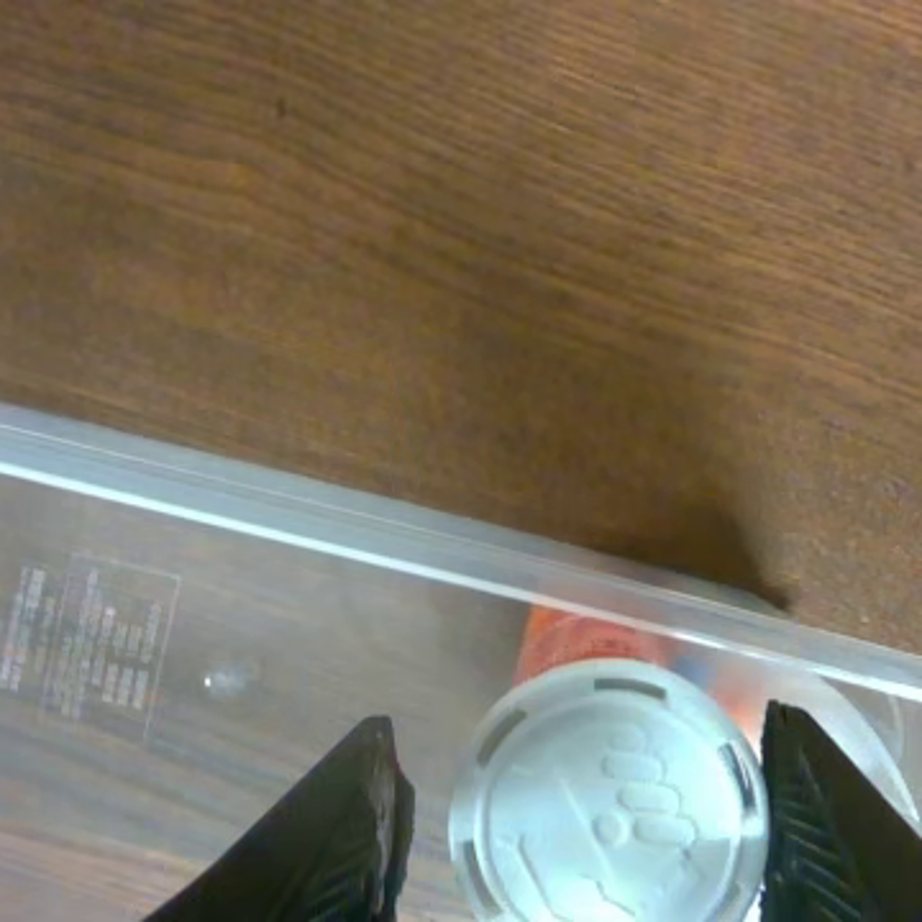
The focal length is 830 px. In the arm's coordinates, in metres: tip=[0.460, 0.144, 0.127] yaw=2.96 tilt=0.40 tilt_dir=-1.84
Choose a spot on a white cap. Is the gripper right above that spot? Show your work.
White cap: at (608, 808)
Going straight down, the gripper lands at: (543, 763)
Error right in the image ~ 0.006 m
Error up in the image ~ -0.001 m
Image right, in the arm's axes = (cos(yaw), sin(yaw)) = (cos(2.96), sin(2.96)) = (-0.984, 0.181)
Image up, in the arm's axes = (-sin(yaw), cos(yaw)) = (-0.181, -0.984)
Move = error right * image right + error up * image up = 0.006 * (-0.984, 0.181) + (-0.001) * (-0.181, -0.984) = (-0.006, 0.002) m
New position = tip + move = (0.460, 0.144) + (-0.006, 0.002) = (0.454, 0.146) m
Distance to move = sqrt((-0.006)**2 + 0.002**2) = 0.006 m
Lined up (within 0.02 m)? 0.006 < 0.02, so yes
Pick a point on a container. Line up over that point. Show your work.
Container: at (78, 618)
Going straight down, the gripper lands at: (543, 763)
Error right in the image ~ -0.124 m
Error up in the image ~ -0.015 m (measured in the arm's xy plane; from this camera angle, the point appears above the landing spot)
Image right, in the arm's axes = (cos(yaw), sin(yaw)) = (cos(2.96), sin(2.96)) = (-0.984, 0.181)
Image up, in the arm's axes = (-sin(yaw), cos(yaw)) = (-0.181, -0.984)
Move = error right * image right + error up * image up = -0.124 * (-0.984, 0.181) + (-0.015) * (-0.181, -0.984) = (0.125, -0.008) m
New position = tip + move = (0.460, 0.144) + (0.125, -0.008) = (0.585, 0.136) m
Distance to move = sqrt(0.125**2 + (-0.008)**2) = 0.125 m
Lined up to begin with (within 0.02 m)? 0.125 >= 0.02, so no
